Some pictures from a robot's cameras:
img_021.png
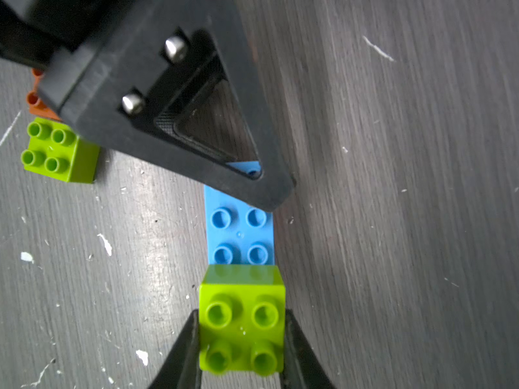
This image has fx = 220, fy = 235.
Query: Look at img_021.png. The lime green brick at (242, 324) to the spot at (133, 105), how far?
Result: approx. 8.0 cm
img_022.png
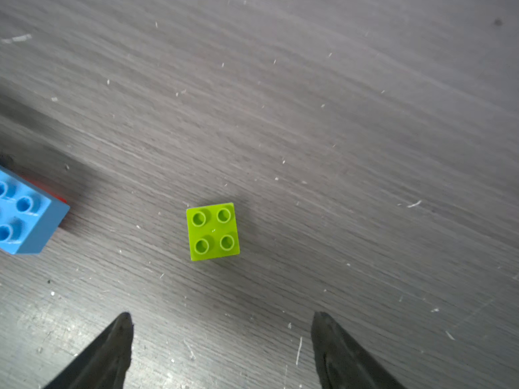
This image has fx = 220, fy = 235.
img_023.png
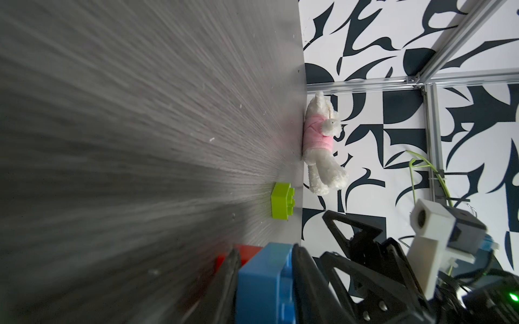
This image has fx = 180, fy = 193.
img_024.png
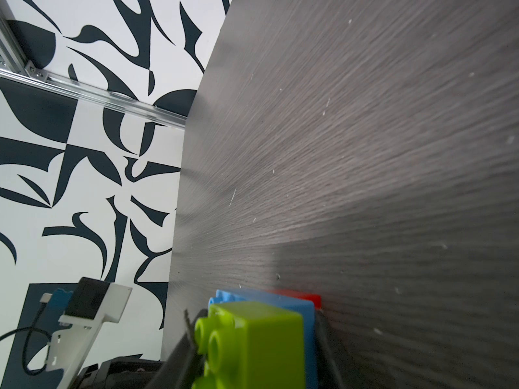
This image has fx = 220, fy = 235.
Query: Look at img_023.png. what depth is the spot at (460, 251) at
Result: approx. 16.8 cm
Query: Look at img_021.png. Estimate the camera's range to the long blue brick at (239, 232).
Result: approx. 10.4 cm
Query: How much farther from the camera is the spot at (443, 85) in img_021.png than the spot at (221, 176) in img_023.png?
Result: 3.3 cm
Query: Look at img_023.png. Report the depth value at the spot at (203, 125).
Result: approx. 8.7 cm
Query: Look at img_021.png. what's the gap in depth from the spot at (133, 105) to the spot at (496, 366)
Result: approx. 6.6 cm
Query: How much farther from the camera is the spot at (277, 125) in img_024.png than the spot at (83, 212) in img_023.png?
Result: 13.0 cm
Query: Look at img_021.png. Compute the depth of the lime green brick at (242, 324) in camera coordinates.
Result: approx. 8.0 cm
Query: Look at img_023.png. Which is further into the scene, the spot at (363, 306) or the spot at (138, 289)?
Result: the spot at (363, 306)
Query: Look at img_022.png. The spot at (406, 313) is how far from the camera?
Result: approx. 16.9 cm
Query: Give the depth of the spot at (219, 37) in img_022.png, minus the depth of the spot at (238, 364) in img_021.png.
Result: 10.7 cm
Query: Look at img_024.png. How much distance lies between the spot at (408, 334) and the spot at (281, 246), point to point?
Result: approx. 8.4 cm
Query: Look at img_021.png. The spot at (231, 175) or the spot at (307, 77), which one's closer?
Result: the spot at (231, 175)
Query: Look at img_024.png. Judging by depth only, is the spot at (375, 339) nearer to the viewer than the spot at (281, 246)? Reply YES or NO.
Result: YES
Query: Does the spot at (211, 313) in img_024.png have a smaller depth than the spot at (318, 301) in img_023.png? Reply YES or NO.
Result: NO
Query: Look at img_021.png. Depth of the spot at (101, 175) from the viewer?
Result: approx. 14.5 cm
